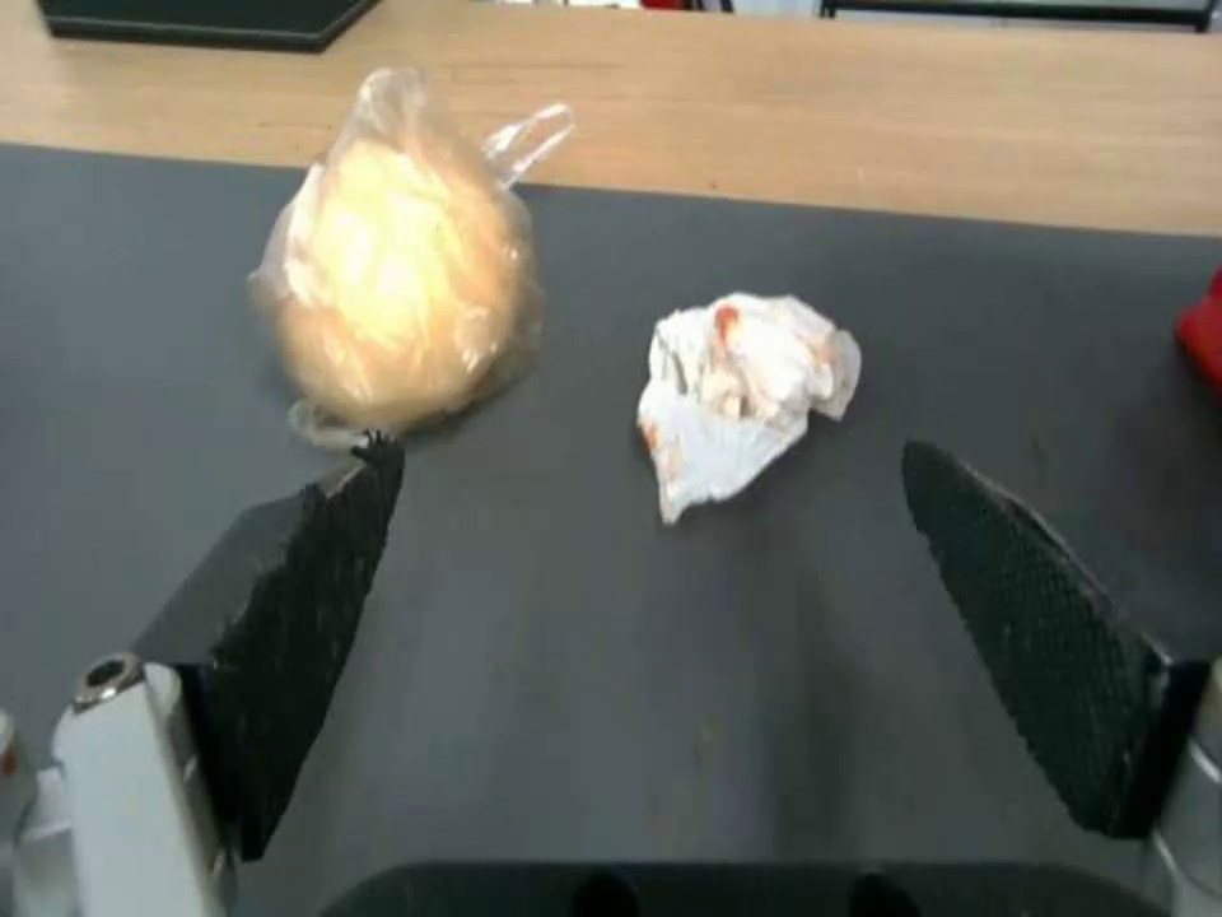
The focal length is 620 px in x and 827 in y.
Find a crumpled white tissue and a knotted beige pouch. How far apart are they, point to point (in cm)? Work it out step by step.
Crumpled white tissue: at (742, 395), depth ~ 18.9 cm
Knotted beige pouch: at (401, 288), depth ~ 17.7 cm
Difference across the image ~ 10.3 cm
Depth difference = 18.9 - 17.7 = 1.2 cm
Distance = sqrt(difference across the image**2 + depth difference**2) = sqrt(10.3**2 + 1.2**2) = 10.4 cm
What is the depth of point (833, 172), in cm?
31.9
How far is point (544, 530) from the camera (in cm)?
18.0
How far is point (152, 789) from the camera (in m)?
0.060
